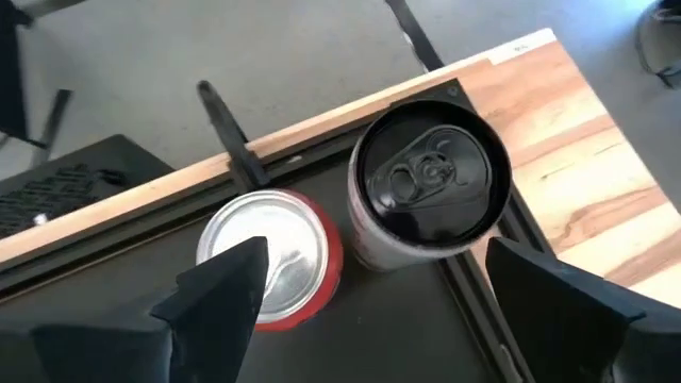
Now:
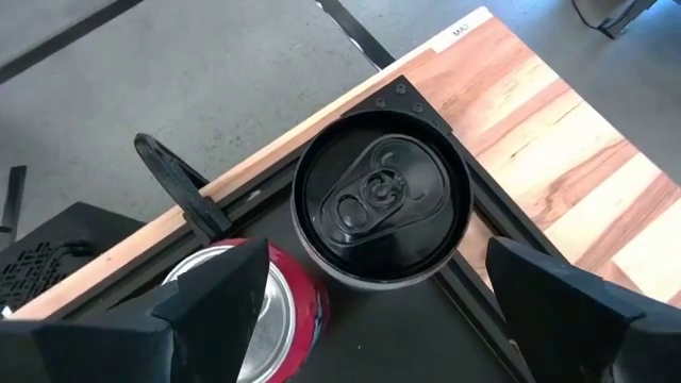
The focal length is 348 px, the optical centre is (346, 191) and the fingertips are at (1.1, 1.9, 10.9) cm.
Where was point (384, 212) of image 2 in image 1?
[430, 189]
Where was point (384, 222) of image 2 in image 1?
[428, 198]
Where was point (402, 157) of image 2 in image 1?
[455, 147]
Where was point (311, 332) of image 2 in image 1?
[332, 287]
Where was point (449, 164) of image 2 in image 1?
[494, 162]
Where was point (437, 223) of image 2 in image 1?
[474, 210]
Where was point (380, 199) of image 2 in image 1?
[429, 178]
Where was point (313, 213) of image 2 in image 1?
[368, 176]
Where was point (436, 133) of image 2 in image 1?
[491, 132]
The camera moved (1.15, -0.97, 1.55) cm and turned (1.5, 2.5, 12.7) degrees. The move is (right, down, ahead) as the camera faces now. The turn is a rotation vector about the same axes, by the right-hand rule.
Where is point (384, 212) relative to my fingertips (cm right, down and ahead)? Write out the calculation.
Same point in image 1: (430, 189)
Lens distortion: small
Without the rotation = (430, 189) rotated by (-1.5, -2.5, -12.7) degrees = (413, 181)
Parallax in y = 181 - 212 = -31 px
Pixels from centre = 181 - 191 = -10 px
Depth = (focal length * move down - pixels from centre * move ahead) / parallax = (348 * (-0.97) - (-10) * 1.55) / (-31) = (-337.56 - (-15.5)) / (-31) = -322.06 / (-31) = 10.4 cm
Right of the camera = (x - centre x) * depth / focal length = (384 - 346) * 10.4 / 348 = 1.1 cm
Down from the camera = (y - centre y) * depth / focal length = (212 - 191) * 10.4 / 348 = 0.6 cm
From the fingertips = (right, down, depth) - fingertips = (1.1, 0.6, 10.4) - (1.1, 1.9, 10.9) = (0.0, -1.3, -0.5) cm
Would closing now pinch that exact spot? maybe
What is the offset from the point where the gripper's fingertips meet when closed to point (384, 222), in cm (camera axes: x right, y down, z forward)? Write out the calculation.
Same point in image 1: (428, 198)
Lens distortion: small
Without the rotation = (428, 198) rotated by (-1.5, -2.5, -12.7) degrees = (413, 191)
Parallax in y = 191 - 222 = -31 px
Pixels from centre = 191 - 191 = 0 px
Depth = (focal length * move down - pixels from centre * move ahead) / parallax = (348 * (-0.97) - 0 * 1.55) / (-31) = (-337.56 - 0) / (-31) = -337.56 / (-31) = 10.9 cm
Right of the camera = (x - centre x) * depth / focal length = (384 - 346) * 10.9 / 348 = 1.2 cm
Down from the camera = (y - centre y) * depth / focal length = (222 - 191) * 10.9 / 348 = 1.0 cm
From the fingertips = (right, down, depth) - fingertips = (1.2, 1.0, 10.9) - (1.1, 1.9, 10.9) = (0.1, -0.9, 0.0) cm
Would closing now pinch that exact spot? yes
